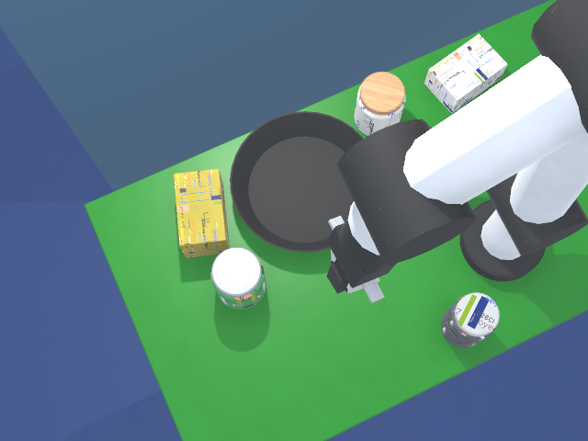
How far does the camera sit from the surface at <489, 331> (feet)? Just the number. -> 3.5
whether the surface at <308, 96> is farther from the viewer than the surface at <489, 322>
Reply YES or NO. -> YES.
How far is the pan located at <293, 179> from me, looking through this camera (feet)? Just the number. -> 4.2
Distance of the pan located at <293, 179> relative to the jar located at <379, 102> (feet)? Just the number. -> 0.6
So is the surface at <337, 130> further from the camera than 3 feet, would you say? Reply YES or NO. -> YES.
What's the range from the camera to the box located at <465, 73> (feet)? Just the number. -> 4.2
how about the surface at <229, 299>, is it farther than 7.7 feet from the camera
Reply YES or NO. -> NO.
